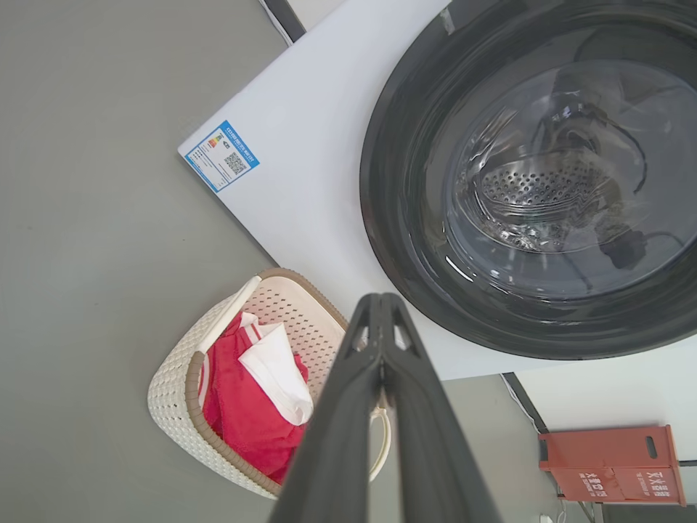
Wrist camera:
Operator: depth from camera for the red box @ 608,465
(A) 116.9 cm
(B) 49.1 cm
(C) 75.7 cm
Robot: (A)
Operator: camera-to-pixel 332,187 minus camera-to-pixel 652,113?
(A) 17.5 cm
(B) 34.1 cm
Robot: (A)
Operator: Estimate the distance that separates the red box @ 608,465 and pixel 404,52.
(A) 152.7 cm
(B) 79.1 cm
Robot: (A)
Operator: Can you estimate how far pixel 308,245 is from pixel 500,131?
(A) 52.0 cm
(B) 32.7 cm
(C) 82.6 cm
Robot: (B)
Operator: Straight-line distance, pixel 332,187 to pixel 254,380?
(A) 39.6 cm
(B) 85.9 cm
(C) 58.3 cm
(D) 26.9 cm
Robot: (D)
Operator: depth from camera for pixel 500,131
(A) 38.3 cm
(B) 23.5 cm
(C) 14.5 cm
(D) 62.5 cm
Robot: (A)
